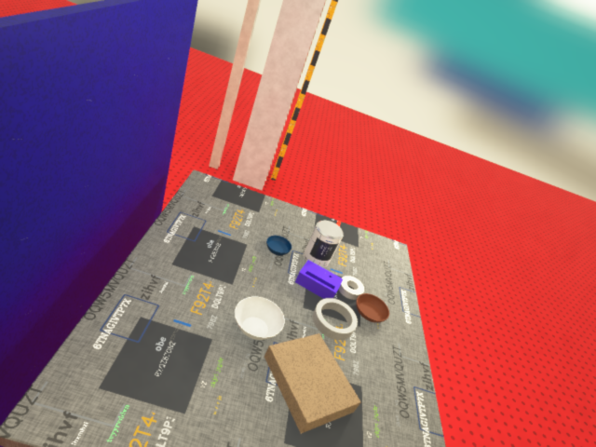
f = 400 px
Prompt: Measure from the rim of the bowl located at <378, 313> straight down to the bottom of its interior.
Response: 2 cm

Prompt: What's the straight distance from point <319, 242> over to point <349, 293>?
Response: 15 cm

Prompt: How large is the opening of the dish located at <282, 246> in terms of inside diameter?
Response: 7 cm

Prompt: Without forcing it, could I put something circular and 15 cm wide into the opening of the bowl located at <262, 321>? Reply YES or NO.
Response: NO

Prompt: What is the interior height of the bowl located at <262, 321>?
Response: 4 cm

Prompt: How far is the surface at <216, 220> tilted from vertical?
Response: 90°

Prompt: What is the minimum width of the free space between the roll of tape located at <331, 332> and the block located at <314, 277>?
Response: 1 cm

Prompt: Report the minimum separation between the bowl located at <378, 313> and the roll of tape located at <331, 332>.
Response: 2 cm

